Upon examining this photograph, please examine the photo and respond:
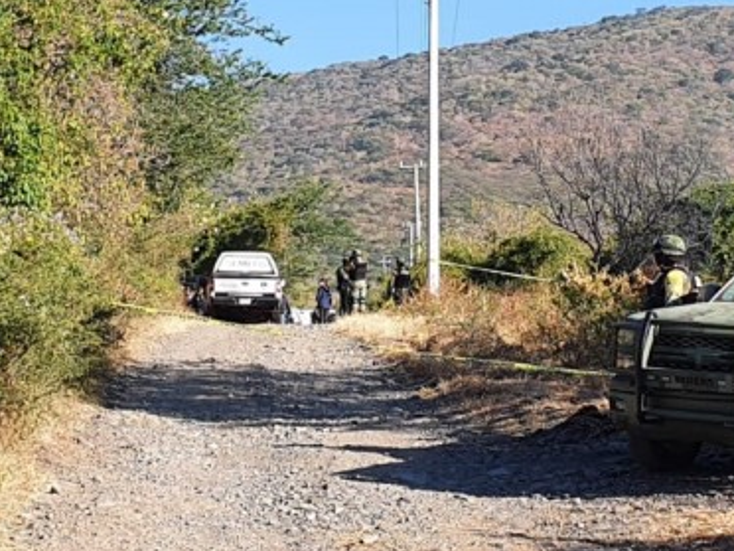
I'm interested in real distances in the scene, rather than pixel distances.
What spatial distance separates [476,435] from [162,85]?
63.3 ft

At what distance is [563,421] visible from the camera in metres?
13.3

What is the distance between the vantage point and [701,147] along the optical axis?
28.8 m

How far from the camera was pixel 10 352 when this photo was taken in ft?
37.5

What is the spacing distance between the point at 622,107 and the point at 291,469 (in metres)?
61.3

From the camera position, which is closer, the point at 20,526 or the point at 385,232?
the point at 20,526

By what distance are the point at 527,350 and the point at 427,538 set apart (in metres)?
9.97

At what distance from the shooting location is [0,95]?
14094 mm

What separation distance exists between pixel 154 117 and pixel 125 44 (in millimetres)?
12349

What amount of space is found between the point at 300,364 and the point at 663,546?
13.7 m

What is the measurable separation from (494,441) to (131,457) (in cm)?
322

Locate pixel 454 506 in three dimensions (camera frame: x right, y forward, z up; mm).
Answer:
(606, 9930, -1588)

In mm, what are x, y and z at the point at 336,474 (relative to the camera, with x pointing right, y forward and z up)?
(-236, 11409, -1566)

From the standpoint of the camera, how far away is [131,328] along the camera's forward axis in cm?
2390

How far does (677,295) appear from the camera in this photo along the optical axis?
11755mm

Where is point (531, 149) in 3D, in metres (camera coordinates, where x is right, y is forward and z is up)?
(3.78, 32.93, 2.90)

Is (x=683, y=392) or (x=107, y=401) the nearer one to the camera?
(x=683, y=392)

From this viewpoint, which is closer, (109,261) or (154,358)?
(109,261)

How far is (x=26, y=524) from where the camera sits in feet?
30.3

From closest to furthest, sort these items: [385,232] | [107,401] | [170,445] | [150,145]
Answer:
[170,445]
[107,401]
[150,145]
[385,232]

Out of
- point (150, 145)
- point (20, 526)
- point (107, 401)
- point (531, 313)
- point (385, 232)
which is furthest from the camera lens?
point (385, 232)

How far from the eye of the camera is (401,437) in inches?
542

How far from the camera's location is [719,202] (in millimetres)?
29758
